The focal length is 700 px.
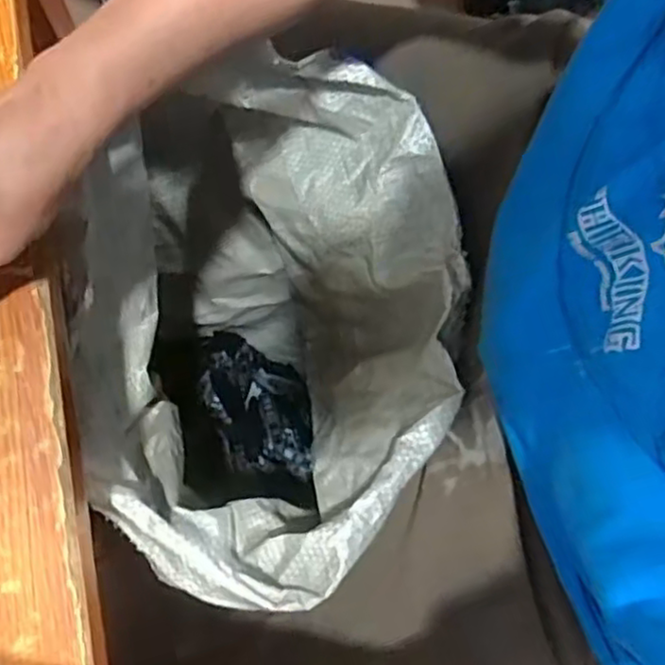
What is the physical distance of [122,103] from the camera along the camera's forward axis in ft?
0.96

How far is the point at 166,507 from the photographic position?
46.4cm

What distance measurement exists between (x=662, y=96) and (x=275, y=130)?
319mm

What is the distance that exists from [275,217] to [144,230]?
10.4cm

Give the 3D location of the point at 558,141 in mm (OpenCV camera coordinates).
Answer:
(116, -99, 370)

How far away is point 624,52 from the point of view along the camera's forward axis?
1.048 feet

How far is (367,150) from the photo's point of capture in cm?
50.7

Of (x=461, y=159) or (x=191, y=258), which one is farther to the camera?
(x=191, y=258)

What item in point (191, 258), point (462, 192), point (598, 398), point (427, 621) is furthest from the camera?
point (191, 258)

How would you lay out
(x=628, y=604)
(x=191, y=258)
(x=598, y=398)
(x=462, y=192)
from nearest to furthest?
(x=628, y=604) → (x=598, y=398) → (x=462, y=192) → (x=191, y=258)

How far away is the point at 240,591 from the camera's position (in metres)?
0.41

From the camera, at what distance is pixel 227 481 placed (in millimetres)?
895

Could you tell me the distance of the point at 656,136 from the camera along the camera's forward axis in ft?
1.00

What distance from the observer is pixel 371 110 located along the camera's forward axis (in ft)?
1.60

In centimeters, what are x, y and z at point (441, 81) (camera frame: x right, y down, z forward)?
(7.7, -18.1, 50.7)

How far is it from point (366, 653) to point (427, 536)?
3.22 inches

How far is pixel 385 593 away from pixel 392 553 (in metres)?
0.03

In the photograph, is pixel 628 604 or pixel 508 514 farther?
pixel 508 514

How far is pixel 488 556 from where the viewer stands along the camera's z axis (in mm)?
453

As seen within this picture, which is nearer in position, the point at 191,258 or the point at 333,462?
the point at 333,462

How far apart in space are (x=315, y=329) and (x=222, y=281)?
0.13 metres

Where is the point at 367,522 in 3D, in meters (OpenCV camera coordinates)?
(0.020, 0.114, 0.427)

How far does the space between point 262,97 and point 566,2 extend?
16.71 inches
